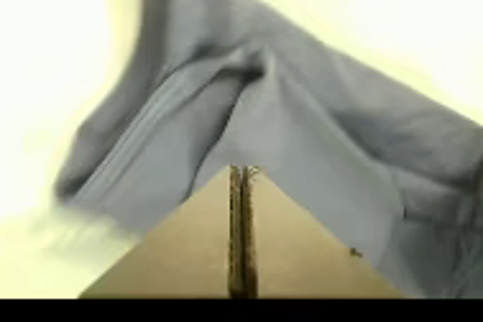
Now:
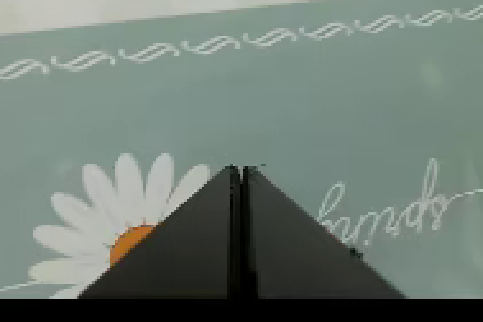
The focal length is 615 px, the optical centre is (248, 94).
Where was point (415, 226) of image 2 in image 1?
out of view
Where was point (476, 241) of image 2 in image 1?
out of view
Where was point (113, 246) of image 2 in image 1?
out of view
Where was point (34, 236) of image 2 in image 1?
out of view
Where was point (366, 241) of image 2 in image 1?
out of view
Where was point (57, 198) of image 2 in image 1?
out of view
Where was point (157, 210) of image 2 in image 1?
out of view
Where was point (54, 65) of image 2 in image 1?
out of view
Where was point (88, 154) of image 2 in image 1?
out of view
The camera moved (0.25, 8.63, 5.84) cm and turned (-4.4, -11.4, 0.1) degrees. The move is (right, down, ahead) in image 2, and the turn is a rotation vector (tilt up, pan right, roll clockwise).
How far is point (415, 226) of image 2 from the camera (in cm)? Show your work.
Same point in image 1: out of view, so can't triangulate
Depth by eye ≈ 38.1 cm
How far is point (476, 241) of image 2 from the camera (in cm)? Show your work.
Same point in image 1: out of view, so can't triangulate
Depth by eye ≈ 39.3 cm
